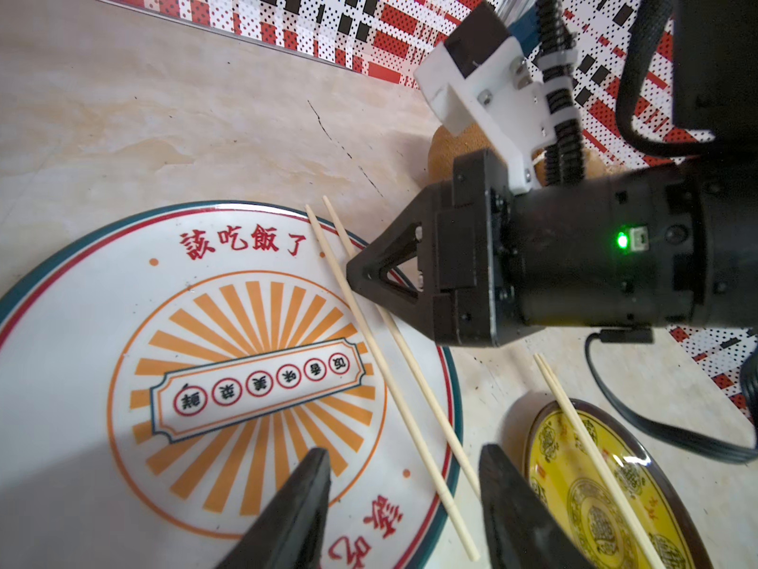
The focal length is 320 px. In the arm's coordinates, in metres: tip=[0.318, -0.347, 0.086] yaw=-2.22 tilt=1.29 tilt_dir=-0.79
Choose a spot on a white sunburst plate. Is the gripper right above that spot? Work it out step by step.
White sunburst plate: pixel (147, 386)
Going straight down, the gripper lands at: (333, 512)
Gap right in the image ≈ -0.088 m
Gap up in the image ≈ 0.035 m
Image right, in the arm's axes = (cos(yaw), sin(yaw)) = (cos(-2.22), sin(-2.22)) = (-0.605, -0.797)
Image up, in the arm's axes = (-sin(yaw), cos(yaw)) = (0.797, -0.605)
Move = gap right × image right + gap up × image up = -0.088 × (-0.605, -0.797) + 0.035 × (0.797, -0.605) = (0.081, 0.049) m
New position = tip + move = (0.318, -0.347) + (0.081, 0.049) = (0.399, -0.298) m
Distance to move = √(0.081² + 0.049²) = 0.095 m
Lined up (within 0.02 m)? 0.095 ≥ 0.02, so no
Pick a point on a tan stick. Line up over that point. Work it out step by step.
Tan stick: pixel (443, 492)
Going straight down, the gripper lands at: (333, 512)
Gap right in the image ≈ 0.043 m
Gap up in the image ≈ 0.006 m
Image right, in the arm's axes = (cos(yaw), sin(yaw)) = (cos(-2.22), sin(-2.22)) = (-0.605, -0.797)
Image up, in the arm's axes = (-sin(yaw), cos(yaw)) = (0.797, -0.605)
Move = gap right × image right + gap up × image up = 0.043 × (-0.605, -0.797) + 0.006 × (0.797, -0.605) = (-0.021, -0.038) m
New position = tip + move = (0.318, -0.347) + (-0.021, -0.038) = (0.297, -0.385) m
Distance to move = √((-0.021)² + (-0.038)²) = 0.043 m
Lined up before the move (within 0.02 m)? 0.043 ≥ 0.02, so no
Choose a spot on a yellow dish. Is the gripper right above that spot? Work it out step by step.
Yellow dish: pixel (560, 472)
Going straight down, the gripper lands at: (333, 512)
Gap right in the image ≈ 0.152 m
Gap up in the image ≈ 0.034 m
Image right, in the arm's axes = (cos(yaw), sin(yaw)) = (cos(-2.22), sin(-2.22)) = (-0.605, -0.797)
Image up, in the arm's axes = (-sin(yaw), cos(yaw)) = (0.797, -0.605)
Move = gap right × image right + gap up × image up = 0.152 × (-0.605, -0.797) + 0.034 × (0.797, -0.605) = (-0.065, -0.142) m
New position = tip + move = (0.318, -0.347) + (-0.065, -0.142) = (0.253, -0.489) m
Distance to move = √((-0.065)² + (-0.142)²) = 0.156 m
Lined up (within 0.02 m)? 0.156 ≥ 0.02, so no
